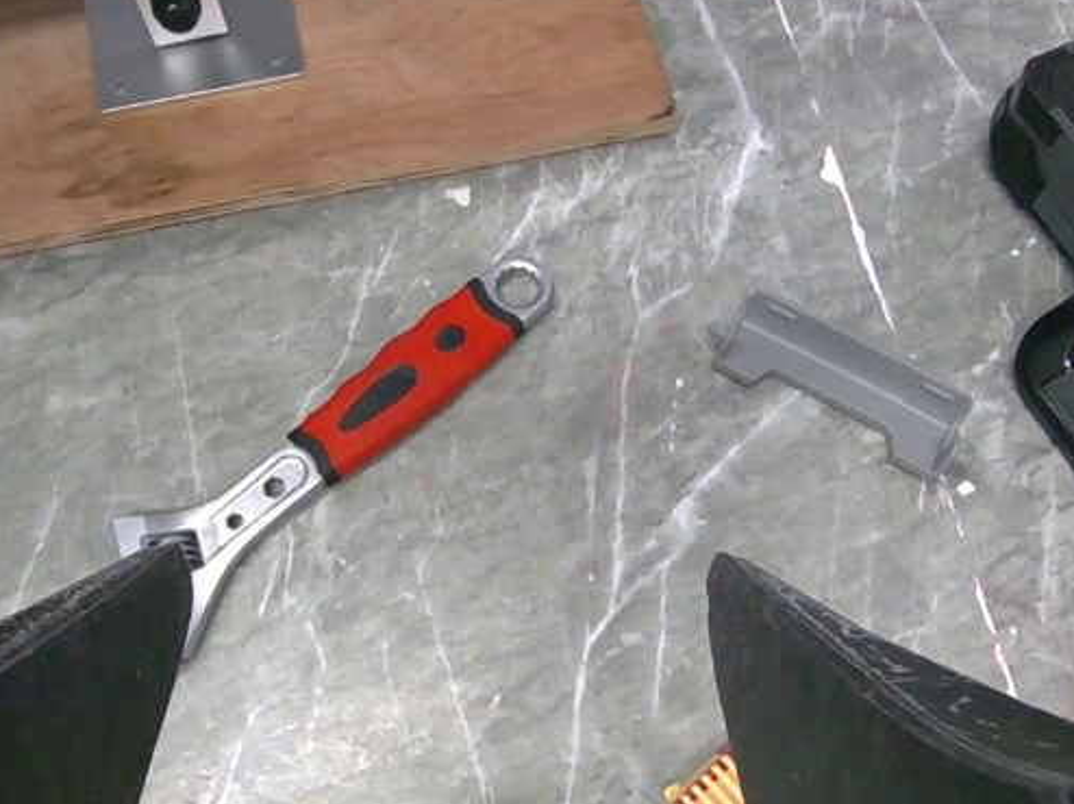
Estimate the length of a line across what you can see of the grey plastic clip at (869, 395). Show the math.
Physical size ~ 10.4 cm
Edge pixels: (736, 325), (955, 441)
Size in the image = sqrt((955 - 736)**2 + (441 - 325)**2) = 248 px
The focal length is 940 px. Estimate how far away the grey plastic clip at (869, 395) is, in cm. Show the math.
Depth = focal length * physical size / size in the image = 940 * 10.4 / 248 = 39.4 cm
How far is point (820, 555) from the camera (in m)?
0.386
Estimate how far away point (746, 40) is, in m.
0.471
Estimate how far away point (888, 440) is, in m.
0.399
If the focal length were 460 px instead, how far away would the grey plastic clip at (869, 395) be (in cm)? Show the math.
Depth = focal length * physical size / size in the image = 460 * 10.4 / 248 = 19.3 cm
